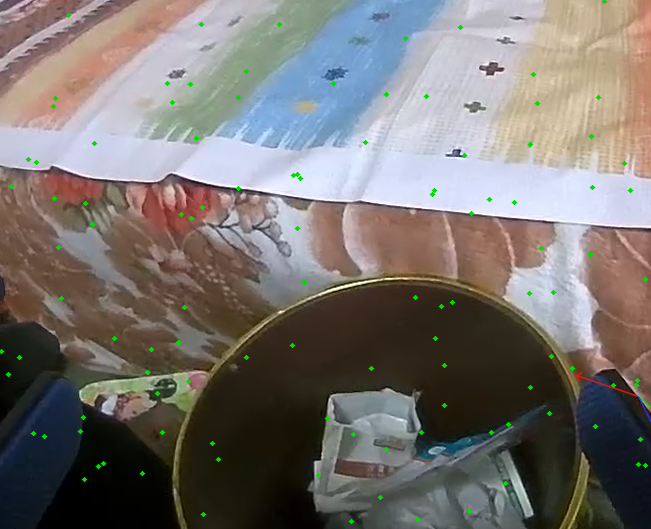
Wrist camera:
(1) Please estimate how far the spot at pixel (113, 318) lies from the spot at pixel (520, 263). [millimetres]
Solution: 537 millimeters
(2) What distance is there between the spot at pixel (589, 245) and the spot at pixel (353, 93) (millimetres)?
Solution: 246 millimeters
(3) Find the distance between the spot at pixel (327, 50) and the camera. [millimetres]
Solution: 572 millimeters
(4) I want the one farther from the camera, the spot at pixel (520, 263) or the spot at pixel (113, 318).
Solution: the spot at pixel (113, 318)
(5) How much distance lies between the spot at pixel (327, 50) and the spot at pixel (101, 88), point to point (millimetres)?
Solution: 265 millimeters
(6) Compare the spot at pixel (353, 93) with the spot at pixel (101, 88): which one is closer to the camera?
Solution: the spot at pixel (353, 93)
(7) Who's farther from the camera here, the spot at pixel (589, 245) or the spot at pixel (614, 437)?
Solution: the spot at pixel (589, 245)
